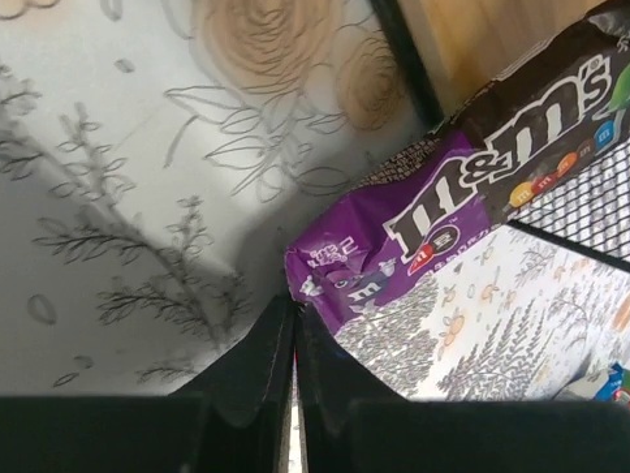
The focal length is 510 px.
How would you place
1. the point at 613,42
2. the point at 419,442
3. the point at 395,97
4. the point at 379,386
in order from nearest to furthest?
the point at 419,442, the point at 379,386, the point at 613,42, the point at 395,97

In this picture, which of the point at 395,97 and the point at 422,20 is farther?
the point at 395,97

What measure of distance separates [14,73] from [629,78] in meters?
0.146

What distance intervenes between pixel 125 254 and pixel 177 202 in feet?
0.053

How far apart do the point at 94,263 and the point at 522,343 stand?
28.6 cm

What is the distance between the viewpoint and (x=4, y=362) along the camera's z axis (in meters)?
0.102

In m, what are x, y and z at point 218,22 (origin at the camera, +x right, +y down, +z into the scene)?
(-0.020, -0.044, 0.105)

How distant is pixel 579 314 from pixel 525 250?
16.5 centimetres

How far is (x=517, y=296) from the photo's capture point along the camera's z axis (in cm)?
28.3

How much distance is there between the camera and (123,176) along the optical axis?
10.4 cm

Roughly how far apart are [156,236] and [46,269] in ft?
0.079

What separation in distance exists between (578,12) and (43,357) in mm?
185

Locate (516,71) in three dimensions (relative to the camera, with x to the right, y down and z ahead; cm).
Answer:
(5.1, -4.2, 13.1)

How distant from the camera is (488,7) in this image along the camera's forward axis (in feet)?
0.454

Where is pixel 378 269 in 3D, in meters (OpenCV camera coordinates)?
(0.017, 0.009, 0.137)

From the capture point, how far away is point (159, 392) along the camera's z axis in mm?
133

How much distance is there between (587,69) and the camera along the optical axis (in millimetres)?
130

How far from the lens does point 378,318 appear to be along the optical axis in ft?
0.633

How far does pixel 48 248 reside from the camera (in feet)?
0.325

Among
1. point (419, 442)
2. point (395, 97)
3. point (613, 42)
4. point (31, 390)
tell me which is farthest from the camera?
point (395, 97)

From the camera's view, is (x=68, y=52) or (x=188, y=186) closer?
(x=68, y=52)

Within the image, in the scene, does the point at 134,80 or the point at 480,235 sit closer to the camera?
the point at 134,80

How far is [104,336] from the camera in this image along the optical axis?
0.379 feet
